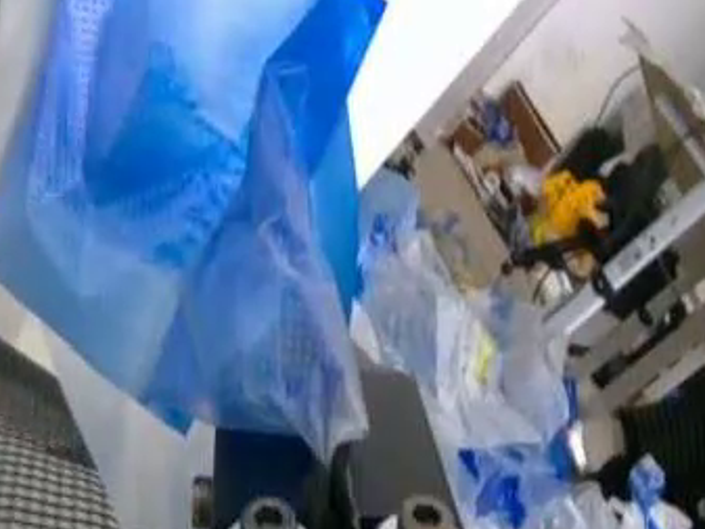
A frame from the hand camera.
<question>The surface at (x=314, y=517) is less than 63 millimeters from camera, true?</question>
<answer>no</answer>
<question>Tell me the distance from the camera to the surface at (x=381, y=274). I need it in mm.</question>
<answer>1039 millimeters</answer>
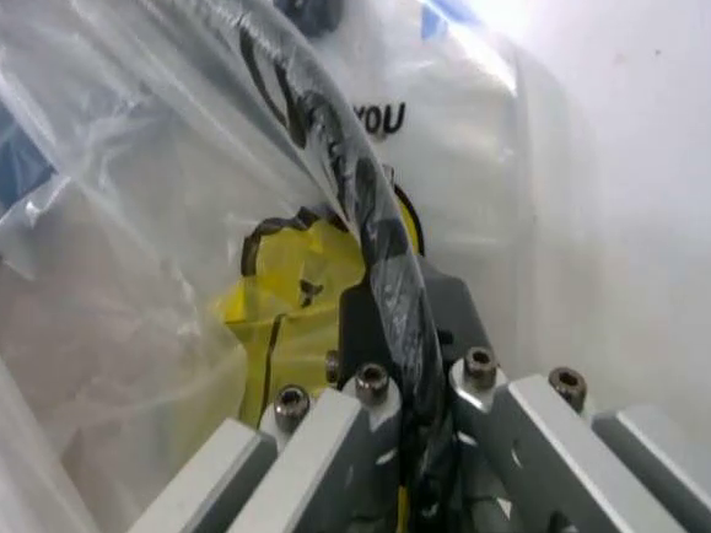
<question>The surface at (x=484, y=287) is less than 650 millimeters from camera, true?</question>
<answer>yes</answer>
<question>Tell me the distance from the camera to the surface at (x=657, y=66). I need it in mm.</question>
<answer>244 millimeters</answer>
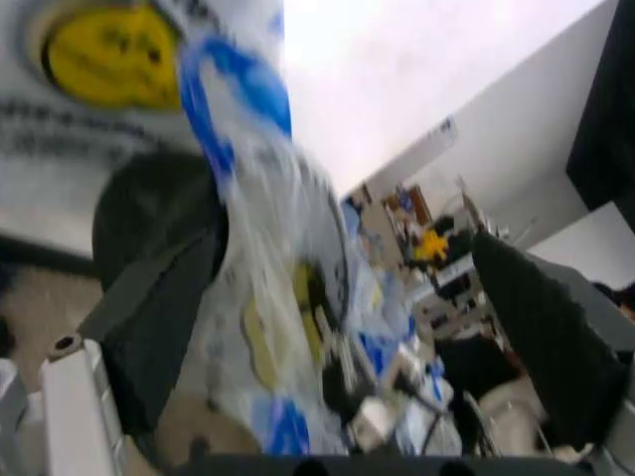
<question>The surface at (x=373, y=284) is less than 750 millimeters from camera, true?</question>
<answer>no</answer>
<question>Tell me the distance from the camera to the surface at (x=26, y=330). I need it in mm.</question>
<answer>494 millimeters</answer>
